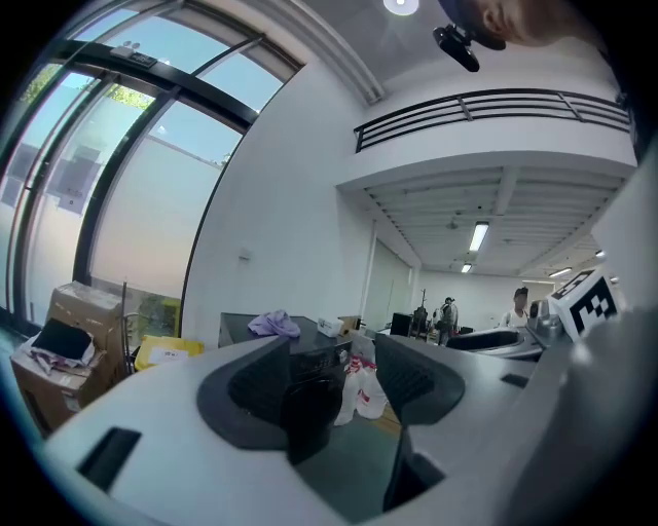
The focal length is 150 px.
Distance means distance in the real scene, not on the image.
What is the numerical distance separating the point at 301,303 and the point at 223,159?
164.1 cm

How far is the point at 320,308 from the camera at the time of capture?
177.5 cm

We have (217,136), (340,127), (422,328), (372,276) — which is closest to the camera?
(217,136)

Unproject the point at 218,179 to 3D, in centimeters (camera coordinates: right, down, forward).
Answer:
(-98.9, -71.8, 108.3)

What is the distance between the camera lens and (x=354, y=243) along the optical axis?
2.294 metres

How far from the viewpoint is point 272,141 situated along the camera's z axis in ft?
3.919

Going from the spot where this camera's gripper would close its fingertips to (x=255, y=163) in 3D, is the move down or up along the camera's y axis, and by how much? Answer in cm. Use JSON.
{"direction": "up", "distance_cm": 88.4}

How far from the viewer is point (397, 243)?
375.4 cm

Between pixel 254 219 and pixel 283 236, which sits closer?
pixel 254 219

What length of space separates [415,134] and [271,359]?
2068 millimetres

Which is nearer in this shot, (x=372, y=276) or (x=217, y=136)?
(x=217, y=136)

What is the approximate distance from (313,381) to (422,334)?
5.252 m

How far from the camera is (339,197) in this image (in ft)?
6.496

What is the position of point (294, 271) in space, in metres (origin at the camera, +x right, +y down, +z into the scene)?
(-0.365, 0.105, 1.497)

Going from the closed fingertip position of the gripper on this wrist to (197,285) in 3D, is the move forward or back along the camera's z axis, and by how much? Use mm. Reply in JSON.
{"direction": "forward", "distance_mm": 751}

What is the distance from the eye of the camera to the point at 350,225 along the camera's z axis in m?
2.193

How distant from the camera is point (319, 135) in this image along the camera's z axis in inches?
63.68

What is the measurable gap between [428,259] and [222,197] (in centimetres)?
609.7

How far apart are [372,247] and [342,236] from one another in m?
0.853

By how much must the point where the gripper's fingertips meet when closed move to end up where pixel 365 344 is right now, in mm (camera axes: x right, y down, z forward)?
(416, 998, 1669)

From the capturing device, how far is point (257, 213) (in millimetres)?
1182

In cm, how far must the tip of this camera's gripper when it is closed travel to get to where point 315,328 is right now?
87.4

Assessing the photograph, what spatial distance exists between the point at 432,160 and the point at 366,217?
59.32 inches

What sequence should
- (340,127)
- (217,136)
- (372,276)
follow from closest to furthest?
1. (217,136)
2. (340,127)
3. (372,276)

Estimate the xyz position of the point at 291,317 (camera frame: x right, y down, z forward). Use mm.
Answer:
(-277, 394, 1012)

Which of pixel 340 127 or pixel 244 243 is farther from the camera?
pixel 340 127

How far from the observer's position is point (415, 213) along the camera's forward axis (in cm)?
252.0
